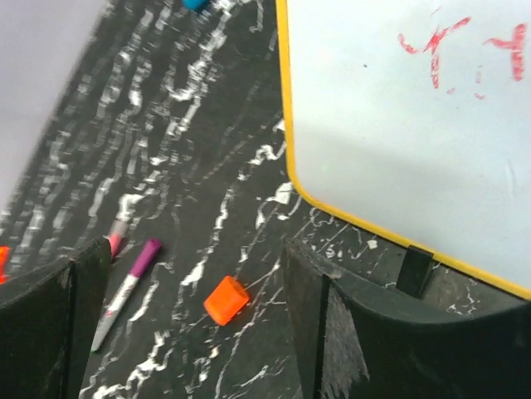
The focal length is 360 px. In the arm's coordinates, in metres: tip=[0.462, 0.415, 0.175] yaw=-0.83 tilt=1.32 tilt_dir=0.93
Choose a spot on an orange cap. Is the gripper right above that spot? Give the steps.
Orange cap: at (228, 298)
Where the gripper would land: (321, 287)
Offset right in the image ~ -0.071 m
Offset up in the image ~ -0.002 m
Image right, in the arm's axes = (cos(yaw), sin(yaw)) = (cos(-0.83), sin(-0.83)) = (0.675, -0.738)
Image up, in the arm's axes = (-sin(yaw), cos(yaw)) = (0.738, 0.675)
Move = offset right * image right + offset up * image up = -0.071 * (0.675, -0.738) + (-0.002) * (0.738, 0.675) = (-0.049, 0.051) m
Target = tip + move = (0.462, 0.415) + (-0.049, 0.051) = (0.413, 0.466) m
Length of the move = sqrt((-0.049)**2 + 0.051**2) = 0.071 m
Lined up (within 0.02 m)? 0.071 >= 0.02, so no
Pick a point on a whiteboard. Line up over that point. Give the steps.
Whiteboard: at (423, 81)
Where the gripper would land: (321, 287)
Offset right in the image ~ 0.093 m
Offset up in the image ~ 0.068 m
Image right, in the arm's axes = (cos(yaw), sin(yaw)) = (cos(-0.83), sin(-0.83)) = (0.675, -0.738)
Image up, in the arm's axes = (-sin(yaw), cos(yaw)) = (0.738, 0.675)
Move = offset right * image right + offset up * image up = 0.093 * (0.675, -0.738) + 0.068 * (0.738, 0.675) = (0.113, -0.023) m
Target = tip + move = (0.462, 0.415) + (0.113, -0.023) = (0.575, 0.392) m
Length of the move = sqrt(0.113**2 + (-0.023)**2) = 0.115 m
Lined up before the move (within 0.02 m)? 0.115 >= 0.02, so no
